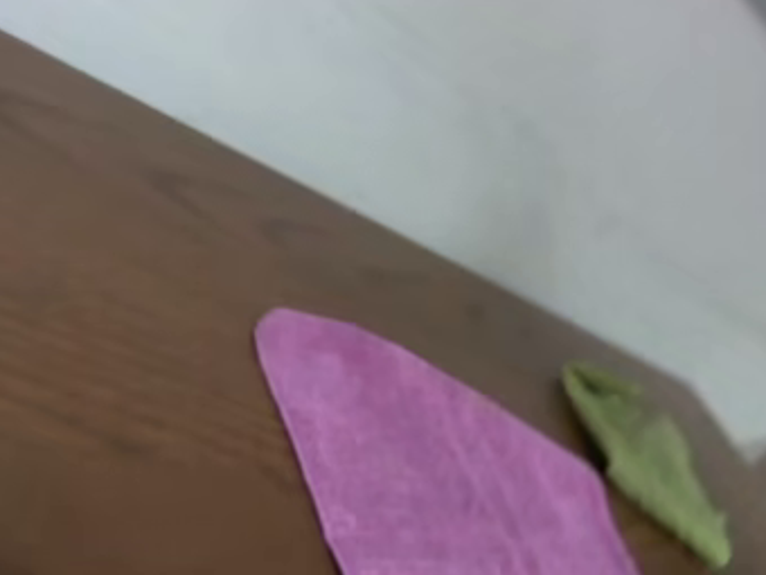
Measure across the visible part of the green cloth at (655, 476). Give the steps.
Real size ≈ 19.6 cm
Endpoints: (602, 373), (694, 551)
Size in pixels = √((694 − 602)² + (551 − 373)²) = 200 px
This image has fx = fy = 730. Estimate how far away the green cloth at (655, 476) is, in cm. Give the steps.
Distance from the camera = focal length × real size ÷ size in pixels = 730 × 19.6 ÷ 200 = 71.5 cm
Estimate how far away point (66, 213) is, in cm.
41.0
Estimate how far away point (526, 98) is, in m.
0.696
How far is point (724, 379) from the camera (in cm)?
109.8
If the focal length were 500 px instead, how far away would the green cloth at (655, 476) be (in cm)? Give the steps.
Distance from the camera = focal length × real size ÷ size in pixels = 500 × 19.6 ÷ 200 = 49.0 cm
